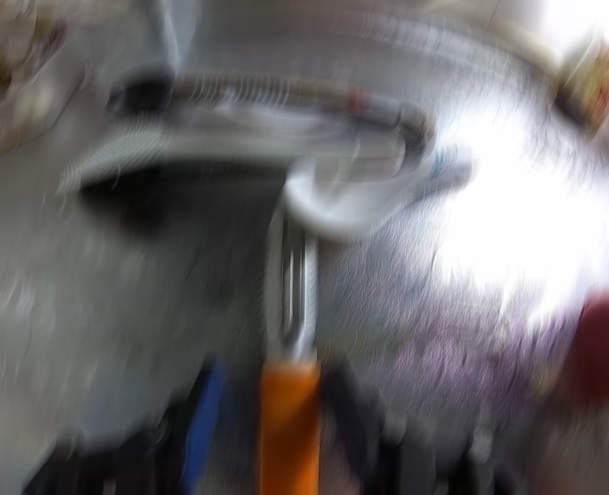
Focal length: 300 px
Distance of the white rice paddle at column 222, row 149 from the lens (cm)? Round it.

The white rice paddle at column 222, row 149 appears at a camera distance of 14cm.

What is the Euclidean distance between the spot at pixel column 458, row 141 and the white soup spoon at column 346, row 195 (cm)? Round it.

From the spot at pixel column 458, row 141 to the white soup spoon at column 346, row 195 it is 12cm.

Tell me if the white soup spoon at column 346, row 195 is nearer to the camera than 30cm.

Yes

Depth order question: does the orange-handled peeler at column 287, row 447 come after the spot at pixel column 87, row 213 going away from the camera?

No

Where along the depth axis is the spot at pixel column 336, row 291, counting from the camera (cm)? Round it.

Relative to the camera, the spot at pixel column 336, row 291 sits at a depth of 14cm.

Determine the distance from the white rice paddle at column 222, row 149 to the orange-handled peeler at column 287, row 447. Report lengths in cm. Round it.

From the white rice paddle at column 222, row 149 to the orange-handled peeler at column 287, row 447 it is 13cm.

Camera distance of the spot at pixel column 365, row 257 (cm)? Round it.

In this image, the depth of the spot at pixel column 365, row 257 is roughly 15cm.

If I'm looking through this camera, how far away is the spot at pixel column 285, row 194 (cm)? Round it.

From where the picture was taken, the spot at pixel column 285, row 194 is about 12cm away.

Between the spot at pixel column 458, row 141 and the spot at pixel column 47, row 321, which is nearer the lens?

From the camera's viewpoint, the closer of the spot at pixel column 47, row 321 and the spot at pixel column 458, row 141 is the spot at pixel column 47, row 321.

